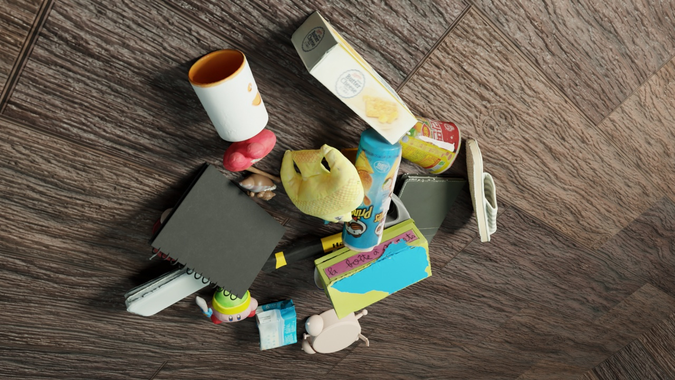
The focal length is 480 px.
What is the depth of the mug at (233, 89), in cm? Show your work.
Endpoints: (209, 53), (251, 137)
Physical span ~ 13.5 cm
Apparent span = sqrt((251 - 209)**2 + (137 - 53)**2) = 94 px
Depth = focal length * physical span / apparent span = 480 * 13.5 / 94 = 68.9 cm
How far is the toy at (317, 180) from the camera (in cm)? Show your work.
Endpoints: (282, 183), (361, 183)
Physical span ~ 13.6 cm
Apparent span = 361 - 282 = 79 px
Depth = focal length * physical span / apparent span = 480 * 13.6 / 79 = 82.6 cm
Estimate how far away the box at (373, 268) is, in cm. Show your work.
Endpoints: (324, 290), (428, 242)
Physical span ~ 23.1 cm
Apparent span = sqrt((428 - 324)**2 + (290 - 242)**2) = 115 px
Depth = focal length * physical span / apparent span = 480 * 23.1 / 115 = 96.4 cm
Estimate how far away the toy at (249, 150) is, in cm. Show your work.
Endpoints: (224, 166), (274, 133)
Physical span ~ 9.2 cm
Apparent span = sqrt((274 - 224)**2 + (166 - 133)**2) = 60 px
Depth = focal length * physical span / apparent span = 480 * 9.2 / 60 = 73.6 cm
